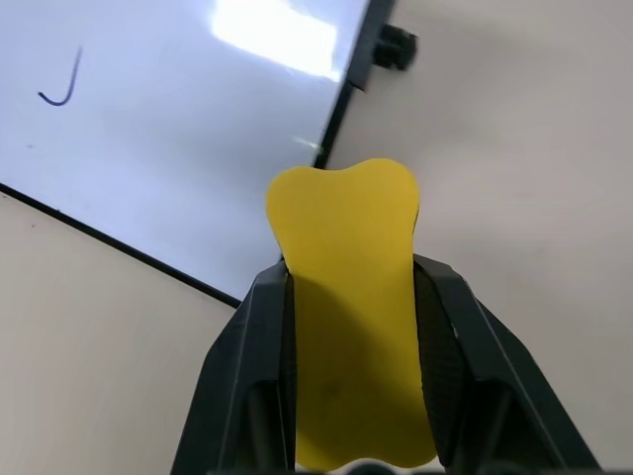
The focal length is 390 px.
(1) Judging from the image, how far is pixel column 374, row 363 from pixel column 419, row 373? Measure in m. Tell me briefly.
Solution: ~0.010 m
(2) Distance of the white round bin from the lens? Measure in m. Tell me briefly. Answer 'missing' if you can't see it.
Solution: missing
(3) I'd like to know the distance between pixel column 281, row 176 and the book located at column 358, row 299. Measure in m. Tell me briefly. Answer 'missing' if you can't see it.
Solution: missing
